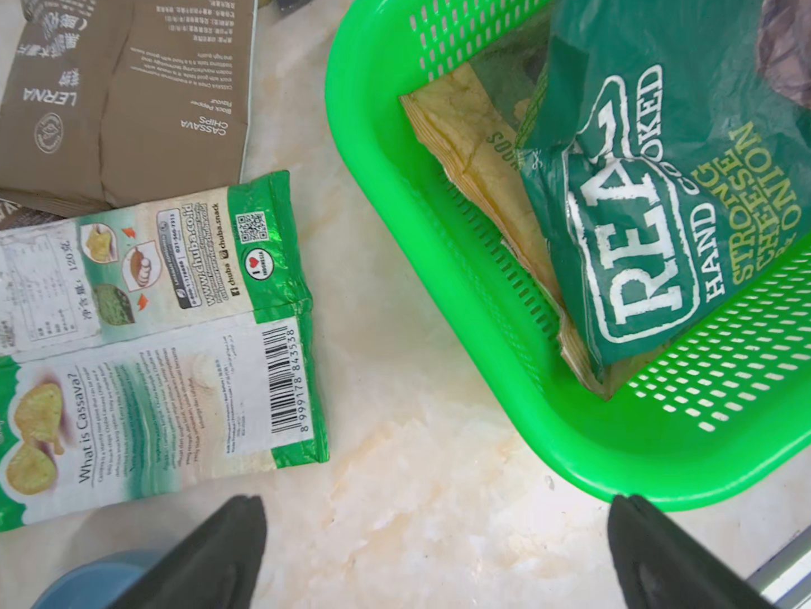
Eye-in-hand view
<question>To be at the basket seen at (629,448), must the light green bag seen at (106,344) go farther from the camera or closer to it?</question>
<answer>Closer</answer>
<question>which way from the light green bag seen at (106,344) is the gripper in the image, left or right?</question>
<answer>Right</answer>
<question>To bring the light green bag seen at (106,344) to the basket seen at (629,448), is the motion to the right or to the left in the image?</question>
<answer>Right</answer>
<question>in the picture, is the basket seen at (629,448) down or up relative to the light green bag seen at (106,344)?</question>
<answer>Down</answer>
